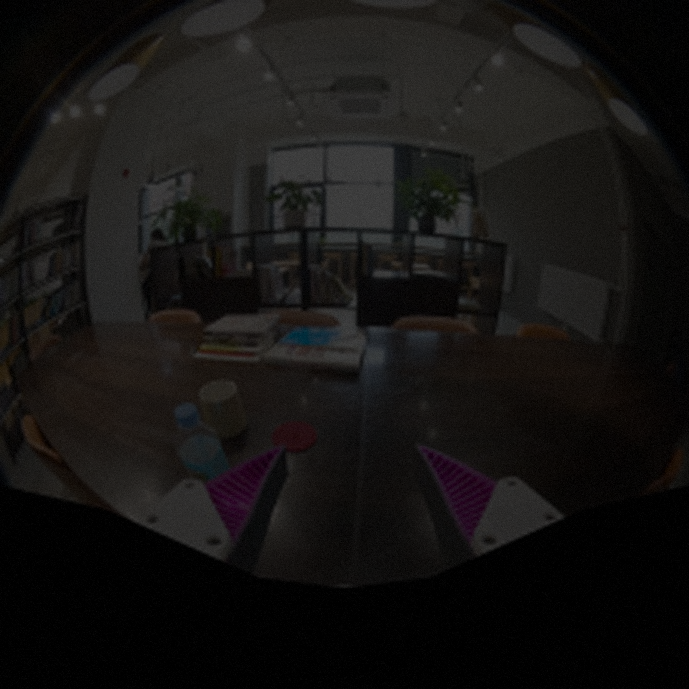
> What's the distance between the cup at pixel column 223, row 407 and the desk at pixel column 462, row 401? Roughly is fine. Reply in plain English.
It comes to 54 cm.
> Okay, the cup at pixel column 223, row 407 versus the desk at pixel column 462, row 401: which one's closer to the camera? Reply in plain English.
Going with the cup.
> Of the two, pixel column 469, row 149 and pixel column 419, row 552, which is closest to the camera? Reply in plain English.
Going with pixel column 419, row 552.
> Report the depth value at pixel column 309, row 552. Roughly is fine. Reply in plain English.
About 27 cm.
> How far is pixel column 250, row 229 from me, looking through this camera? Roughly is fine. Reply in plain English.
It's 591 cm away.
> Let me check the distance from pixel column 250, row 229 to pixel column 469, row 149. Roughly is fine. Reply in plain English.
I get 566 cm.
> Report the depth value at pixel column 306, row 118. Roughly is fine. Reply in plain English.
It's about 445 cm away.
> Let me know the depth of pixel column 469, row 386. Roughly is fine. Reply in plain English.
67 cm.
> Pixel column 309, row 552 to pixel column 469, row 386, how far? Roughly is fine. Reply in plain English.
Somewhere around 58 cm.
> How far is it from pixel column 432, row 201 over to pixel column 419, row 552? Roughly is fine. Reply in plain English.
Just about 203 cm.
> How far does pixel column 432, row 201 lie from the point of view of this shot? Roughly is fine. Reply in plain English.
Estimated at 171 cm.
